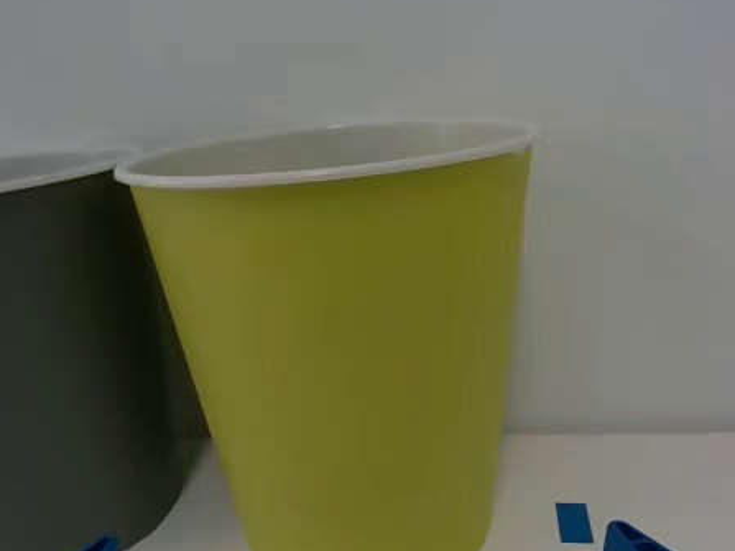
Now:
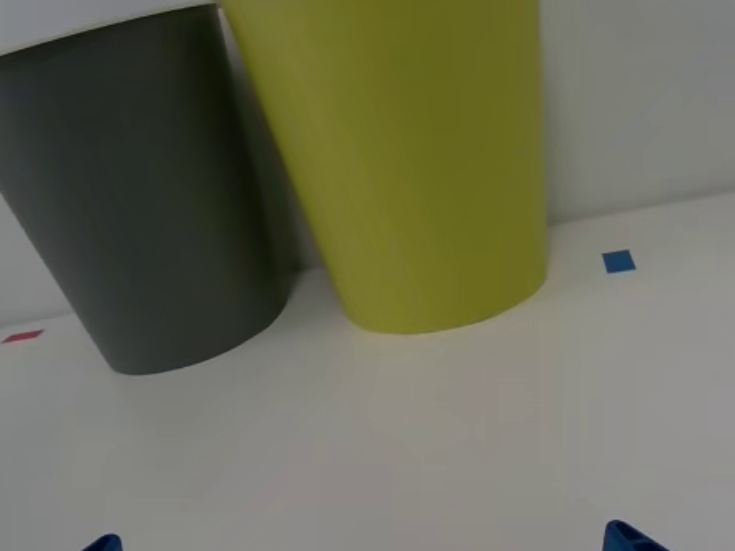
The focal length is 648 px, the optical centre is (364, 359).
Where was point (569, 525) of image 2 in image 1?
out of view
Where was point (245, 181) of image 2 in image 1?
[146, 366]
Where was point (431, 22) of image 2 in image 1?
[391, 276]
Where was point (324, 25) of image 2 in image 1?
[253, 259]
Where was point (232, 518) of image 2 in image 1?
out of view
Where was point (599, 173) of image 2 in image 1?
[561, 389]
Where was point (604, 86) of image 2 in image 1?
[578, 302]
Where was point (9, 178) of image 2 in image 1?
out of view
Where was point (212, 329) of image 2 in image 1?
[79, 544]
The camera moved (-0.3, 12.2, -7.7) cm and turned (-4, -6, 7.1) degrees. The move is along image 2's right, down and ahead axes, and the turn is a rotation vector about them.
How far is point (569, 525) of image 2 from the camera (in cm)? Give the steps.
Match in image 1: out of view, so can't triangulate
Estimated depth ~ 25.7 cm
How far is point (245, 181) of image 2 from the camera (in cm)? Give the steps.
Match in image 1: (146, 366)
Lens distortion: small
Corrected for the turn = (146, 366) rotated by (4, 6, -7.1) degrees = (219, 343)
Disparity in y = 343 - 181 = 162 px
Pixels from centre = 343 - 359 = -16 px
Depth = (focal length * move down - pixels from centre * move ahead) / disparity = (648 * 12.2 - (-16) * (-7.7)) / 162 = (7905.6 - 123.2) / 162 = 7782.4 / 162 = 48.0 cm
